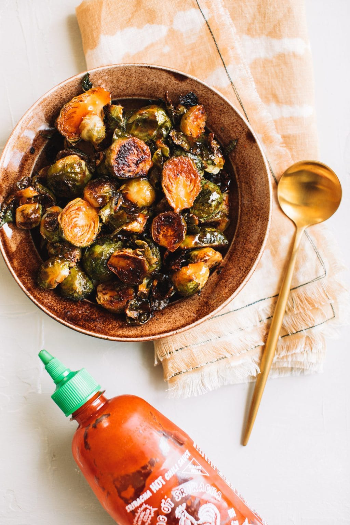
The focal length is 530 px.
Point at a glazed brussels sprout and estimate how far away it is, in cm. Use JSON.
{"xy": [81, 111], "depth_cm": 34.7}
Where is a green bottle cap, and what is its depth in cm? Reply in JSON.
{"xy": [69, 384], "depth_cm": 33.6}
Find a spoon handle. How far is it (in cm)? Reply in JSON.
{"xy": [273, 337], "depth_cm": 39.8}
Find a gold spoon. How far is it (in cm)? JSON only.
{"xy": [304, 211], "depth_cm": 40.2}
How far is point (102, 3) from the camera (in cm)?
39.2
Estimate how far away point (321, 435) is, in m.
0.419
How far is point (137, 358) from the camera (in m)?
0.405
